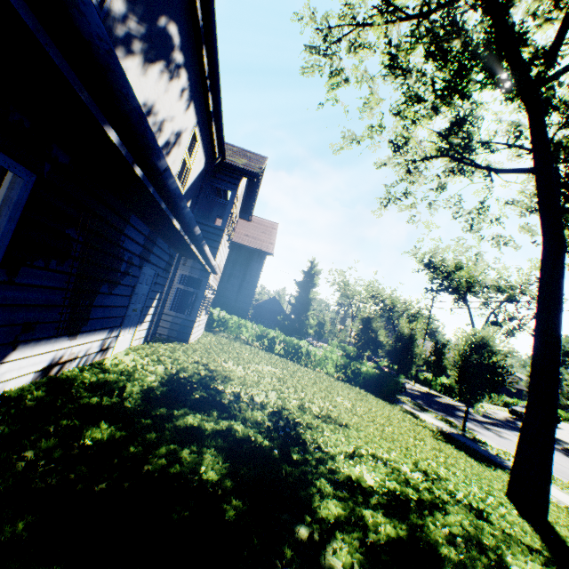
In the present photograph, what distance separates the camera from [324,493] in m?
3.74

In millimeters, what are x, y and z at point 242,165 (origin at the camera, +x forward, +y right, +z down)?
(10602, -1574, -4423)

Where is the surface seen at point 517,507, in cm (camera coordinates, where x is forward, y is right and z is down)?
(704, 577, 551)

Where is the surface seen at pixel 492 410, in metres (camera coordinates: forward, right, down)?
(31.86, 23.25, 14.09)

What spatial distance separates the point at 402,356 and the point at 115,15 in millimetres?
25507

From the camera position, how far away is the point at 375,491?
14.5 ft

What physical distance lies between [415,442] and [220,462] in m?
8.43

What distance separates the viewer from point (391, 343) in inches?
942

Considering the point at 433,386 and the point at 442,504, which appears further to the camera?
the point at 433,386

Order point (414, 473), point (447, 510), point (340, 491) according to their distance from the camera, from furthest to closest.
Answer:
point (414, 473)
point (447, 510)
point (340, 491)

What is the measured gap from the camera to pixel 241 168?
33.3 ft

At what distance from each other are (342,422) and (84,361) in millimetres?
6428

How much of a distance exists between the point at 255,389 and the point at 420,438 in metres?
7.23

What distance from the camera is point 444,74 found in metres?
11.5

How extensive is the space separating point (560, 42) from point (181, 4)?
10.0m

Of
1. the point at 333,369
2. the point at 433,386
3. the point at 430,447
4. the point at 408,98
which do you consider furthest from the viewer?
the point at 433,386

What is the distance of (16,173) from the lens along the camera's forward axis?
2.72 metres

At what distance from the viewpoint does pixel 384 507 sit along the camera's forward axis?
396 cm

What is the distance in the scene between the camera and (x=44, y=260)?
11.3 feet

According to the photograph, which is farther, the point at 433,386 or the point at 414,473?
the point at 433,386

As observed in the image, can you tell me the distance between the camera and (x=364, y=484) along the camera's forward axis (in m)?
4.50

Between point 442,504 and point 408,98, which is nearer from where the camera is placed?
point 442,504

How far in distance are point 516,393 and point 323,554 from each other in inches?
2336
